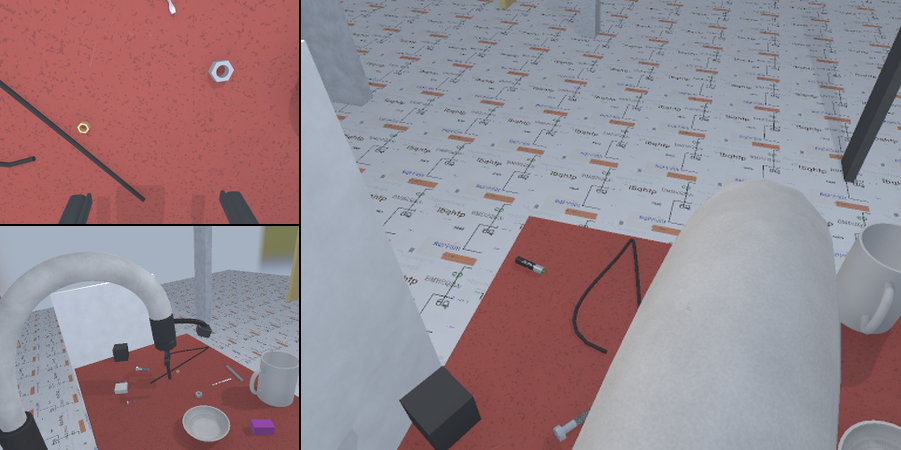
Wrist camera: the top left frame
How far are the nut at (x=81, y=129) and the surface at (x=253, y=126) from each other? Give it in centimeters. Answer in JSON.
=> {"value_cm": 16.3}
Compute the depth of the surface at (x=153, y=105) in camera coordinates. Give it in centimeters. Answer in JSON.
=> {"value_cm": 16.7}
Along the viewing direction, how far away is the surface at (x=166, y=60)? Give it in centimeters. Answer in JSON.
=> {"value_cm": 15.4}
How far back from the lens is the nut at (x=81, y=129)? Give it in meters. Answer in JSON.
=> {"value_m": 0.172}
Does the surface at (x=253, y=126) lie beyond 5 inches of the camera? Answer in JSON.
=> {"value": true}
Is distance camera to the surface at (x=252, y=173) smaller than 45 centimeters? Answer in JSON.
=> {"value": true}
